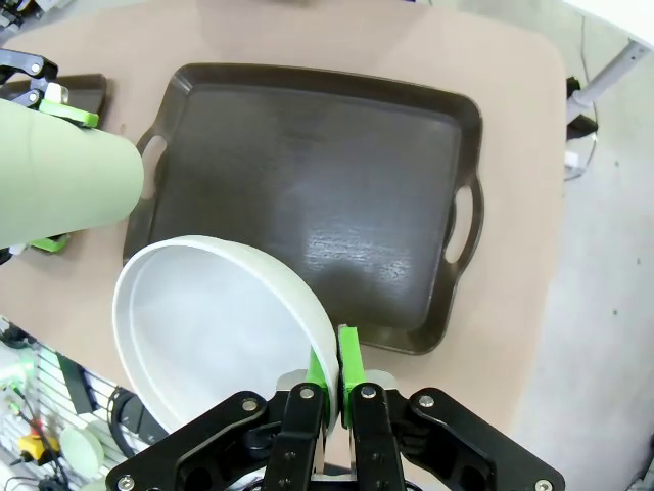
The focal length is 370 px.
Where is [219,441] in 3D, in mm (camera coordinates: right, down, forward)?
(-30, 51, 88)

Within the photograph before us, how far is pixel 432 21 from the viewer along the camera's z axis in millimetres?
404

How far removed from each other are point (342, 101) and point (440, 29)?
0.167 metres

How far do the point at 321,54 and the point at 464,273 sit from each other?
315 mm

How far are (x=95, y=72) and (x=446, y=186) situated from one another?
1.864 ft

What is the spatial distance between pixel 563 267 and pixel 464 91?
1100 millimetres

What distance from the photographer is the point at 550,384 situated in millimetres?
1185

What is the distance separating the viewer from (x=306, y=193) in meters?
0.411

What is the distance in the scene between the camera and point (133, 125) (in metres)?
0.455

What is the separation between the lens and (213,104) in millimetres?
434

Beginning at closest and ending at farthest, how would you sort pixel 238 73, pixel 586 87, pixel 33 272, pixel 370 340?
pixel 370 340 → pixel 238 73 → pixel 33 272 → pixel 586 87

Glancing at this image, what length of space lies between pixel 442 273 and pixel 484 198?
3.85 inches

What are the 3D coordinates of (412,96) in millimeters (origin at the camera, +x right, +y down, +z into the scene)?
(91, -177, 389)

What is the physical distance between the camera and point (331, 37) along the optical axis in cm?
42.0

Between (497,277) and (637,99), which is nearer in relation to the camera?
(497,277)

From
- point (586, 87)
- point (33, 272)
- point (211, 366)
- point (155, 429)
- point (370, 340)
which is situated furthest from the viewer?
point (586, 87)

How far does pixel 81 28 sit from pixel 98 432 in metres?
0.801

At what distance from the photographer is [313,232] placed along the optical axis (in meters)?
0.408

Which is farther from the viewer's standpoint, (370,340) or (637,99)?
(637,99)

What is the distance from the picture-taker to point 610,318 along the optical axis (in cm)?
116.0

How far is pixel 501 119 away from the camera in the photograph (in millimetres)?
389

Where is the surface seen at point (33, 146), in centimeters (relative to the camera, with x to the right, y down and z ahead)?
(-14.1, -5.0, 13.0)

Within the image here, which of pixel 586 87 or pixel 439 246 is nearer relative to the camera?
pixel 439 246
